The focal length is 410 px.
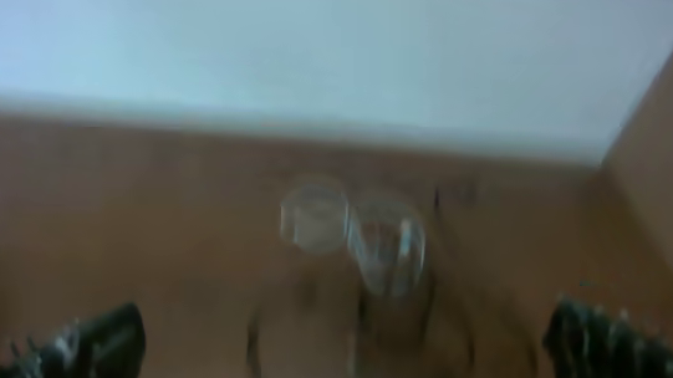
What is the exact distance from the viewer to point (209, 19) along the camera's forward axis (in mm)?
690

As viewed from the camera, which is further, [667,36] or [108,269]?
[667,36]

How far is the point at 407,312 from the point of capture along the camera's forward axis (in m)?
0.542

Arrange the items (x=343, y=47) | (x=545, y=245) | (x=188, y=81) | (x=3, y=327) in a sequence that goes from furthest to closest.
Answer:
(x=188, y=81)
(x=343, y=47)
(x=545, y=245)
(x=3, y=327)

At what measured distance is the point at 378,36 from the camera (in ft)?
2.277

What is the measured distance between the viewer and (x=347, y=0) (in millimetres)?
654

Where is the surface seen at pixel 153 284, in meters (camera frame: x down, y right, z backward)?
(0.130, -0.249, -0.548)

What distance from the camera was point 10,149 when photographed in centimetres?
70.4

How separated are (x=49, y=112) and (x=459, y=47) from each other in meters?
0.782

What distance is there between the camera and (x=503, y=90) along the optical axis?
74.9 centimetres

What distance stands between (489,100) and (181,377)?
68.1cm

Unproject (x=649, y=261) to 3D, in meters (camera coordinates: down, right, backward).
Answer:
(0.113, 0.489, -0.622)

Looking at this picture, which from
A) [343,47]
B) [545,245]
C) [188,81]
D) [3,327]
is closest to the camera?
[3,327]

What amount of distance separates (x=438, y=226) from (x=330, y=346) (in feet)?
0.854

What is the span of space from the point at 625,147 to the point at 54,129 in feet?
3.545

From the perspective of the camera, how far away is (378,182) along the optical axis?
70.5cm

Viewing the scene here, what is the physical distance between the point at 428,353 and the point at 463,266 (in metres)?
0.149

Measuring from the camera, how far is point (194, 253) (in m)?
0.584

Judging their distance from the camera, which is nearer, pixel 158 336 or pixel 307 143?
pixel 158 336

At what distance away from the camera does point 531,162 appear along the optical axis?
76.4 cm

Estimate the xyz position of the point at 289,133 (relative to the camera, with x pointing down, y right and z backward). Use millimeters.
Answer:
(-106, -91, -778)

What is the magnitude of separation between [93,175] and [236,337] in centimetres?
39.0

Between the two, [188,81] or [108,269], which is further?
[188,81]
